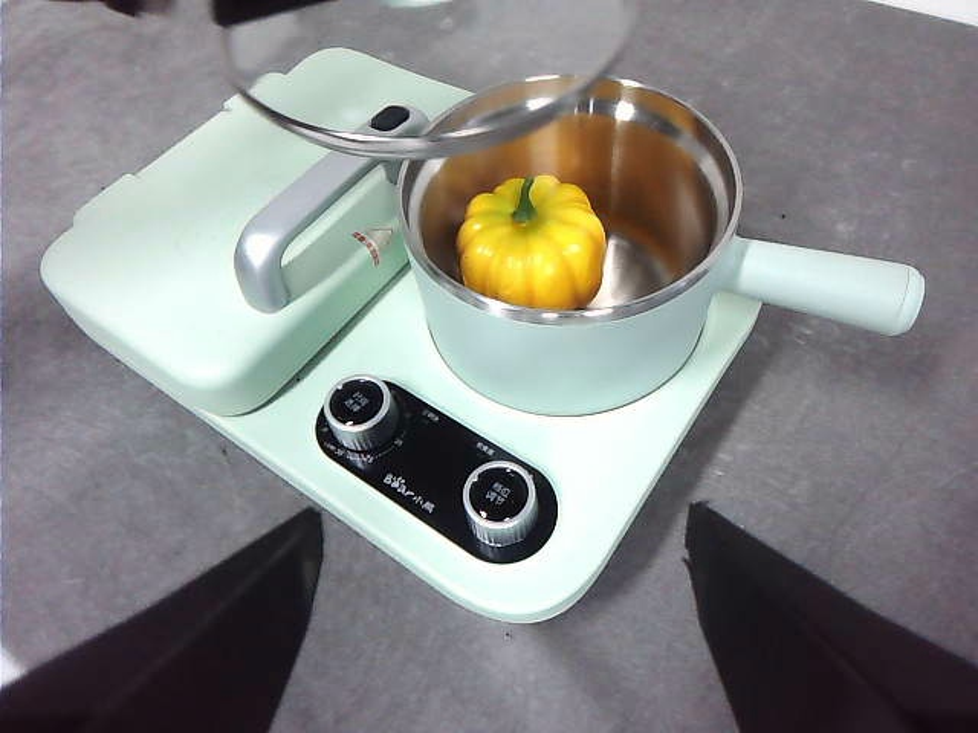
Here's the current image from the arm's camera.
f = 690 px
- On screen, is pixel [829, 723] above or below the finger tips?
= below
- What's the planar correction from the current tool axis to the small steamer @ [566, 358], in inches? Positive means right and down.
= 1.1, 1.4
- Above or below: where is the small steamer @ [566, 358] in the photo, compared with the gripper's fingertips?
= above
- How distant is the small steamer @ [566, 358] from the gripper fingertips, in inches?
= 7.3
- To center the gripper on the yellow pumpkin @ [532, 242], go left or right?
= right
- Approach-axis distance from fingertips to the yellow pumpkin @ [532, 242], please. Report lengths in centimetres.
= 24.1
